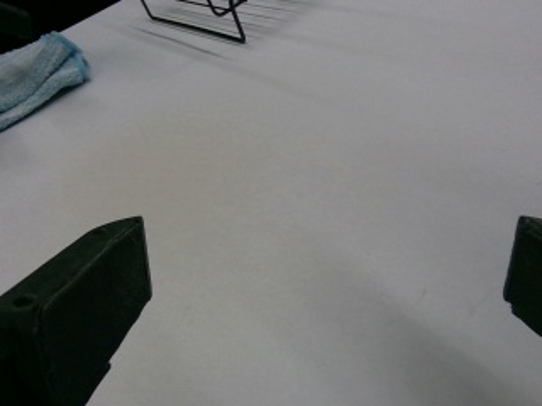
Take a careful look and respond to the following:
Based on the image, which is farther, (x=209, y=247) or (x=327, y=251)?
(x=209, y=247)

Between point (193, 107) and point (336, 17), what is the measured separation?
161 millimetres

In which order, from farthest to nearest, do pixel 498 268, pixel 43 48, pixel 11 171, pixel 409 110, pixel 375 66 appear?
1. pixel 43 48
2. pixel 11 171
3. pixel 375 66
4. pixel 409 110
5. pixel 498 268

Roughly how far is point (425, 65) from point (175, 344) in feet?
0.78

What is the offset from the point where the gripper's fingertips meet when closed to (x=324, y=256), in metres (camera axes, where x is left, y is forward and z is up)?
(-0.010, 0.062, -0.019)

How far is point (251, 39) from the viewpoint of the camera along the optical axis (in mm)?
356

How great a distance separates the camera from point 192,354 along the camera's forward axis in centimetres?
16.0

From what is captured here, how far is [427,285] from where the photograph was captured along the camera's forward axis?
0.491ft

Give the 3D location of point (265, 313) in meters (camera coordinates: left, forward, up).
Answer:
(0.002, 0.163, -0.049)

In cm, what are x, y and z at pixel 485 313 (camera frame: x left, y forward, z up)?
(-8.2, 13.6, -4.3)

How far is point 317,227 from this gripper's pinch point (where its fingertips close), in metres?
0.07

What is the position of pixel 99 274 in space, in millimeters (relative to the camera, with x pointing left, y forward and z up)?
(33, 73, -14)

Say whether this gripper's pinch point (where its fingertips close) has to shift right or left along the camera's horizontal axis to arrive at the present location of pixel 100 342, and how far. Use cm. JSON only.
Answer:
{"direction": "left", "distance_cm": 4.9}

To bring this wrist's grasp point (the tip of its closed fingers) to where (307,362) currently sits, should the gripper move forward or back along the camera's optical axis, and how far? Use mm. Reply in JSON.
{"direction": "forward", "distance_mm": 32}

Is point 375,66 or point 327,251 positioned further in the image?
point 375,66

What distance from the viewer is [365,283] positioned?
0.16 m

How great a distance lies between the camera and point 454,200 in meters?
0.17

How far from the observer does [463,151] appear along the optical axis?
0.627ft

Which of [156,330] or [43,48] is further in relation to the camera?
[43,48]

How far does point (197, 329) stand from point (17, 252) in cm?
14.8

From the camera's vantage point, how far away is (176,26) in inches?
17.23

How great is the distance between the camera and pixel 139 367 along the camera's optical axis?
16.3 cm

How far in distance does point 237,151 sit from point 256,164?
0.02 meters

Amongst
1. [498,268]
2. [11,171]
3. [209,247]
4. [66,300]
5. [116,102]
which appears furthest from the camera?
[116,102]

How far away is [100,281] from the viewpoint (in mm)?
74

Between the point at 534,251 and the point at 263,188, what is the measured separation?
0.15 meters

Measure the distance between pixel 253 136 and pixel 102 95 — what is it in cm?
19.7
